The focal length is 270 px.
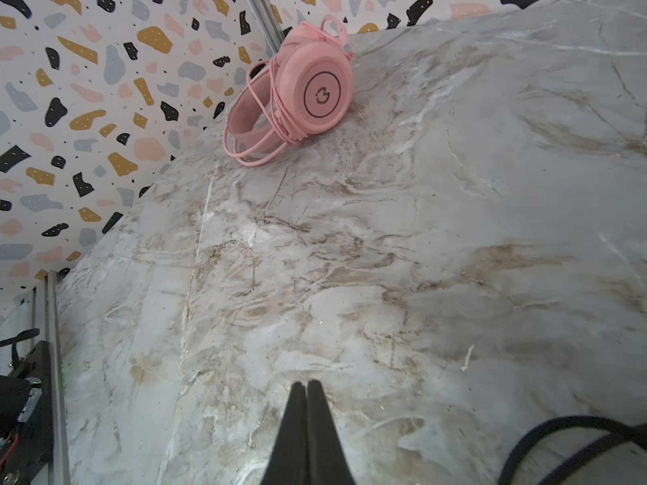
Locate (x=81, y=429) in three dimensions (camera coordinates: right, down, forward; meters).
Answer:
(-0.265, 0.192, 0.283)

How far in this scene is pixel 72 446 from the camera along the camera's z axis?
0.276 meters

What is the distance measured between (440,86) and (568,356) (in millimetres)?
294

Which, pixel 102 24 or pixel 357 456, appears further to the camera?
pixel 102 24

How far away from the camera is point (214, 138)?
0.539 metres

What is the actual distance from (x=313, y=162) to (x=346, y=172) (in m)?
0.059

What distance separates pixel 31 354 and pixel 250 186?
0.407 metres

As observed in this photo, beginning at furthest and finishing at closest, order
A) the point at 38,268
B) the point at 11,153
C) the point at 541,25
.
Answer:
the point at 38,268 → the point at 11,153 → the point at 541,25

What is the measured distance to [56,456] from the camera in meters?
0.278

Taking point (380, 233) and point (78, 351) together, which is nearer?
point (380, 233)

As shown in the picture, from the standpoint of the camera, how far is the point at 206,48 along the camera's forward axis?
23.83 inches

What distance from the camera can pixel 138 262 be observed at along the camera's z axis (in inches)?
16.27

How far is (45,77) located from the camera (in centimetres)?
45.0

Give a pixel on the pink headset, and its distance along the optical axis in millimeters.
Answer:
(303, 96), 334 millimeters

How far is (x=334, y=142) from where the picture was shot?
1.209 feet

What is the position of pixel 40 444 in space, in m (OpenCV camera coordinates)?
(-0.314, 0.209, 0.283)

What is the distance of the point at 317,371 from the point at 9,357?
55.0cm

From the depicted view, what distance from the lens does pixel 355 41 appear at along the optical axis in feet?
1.649
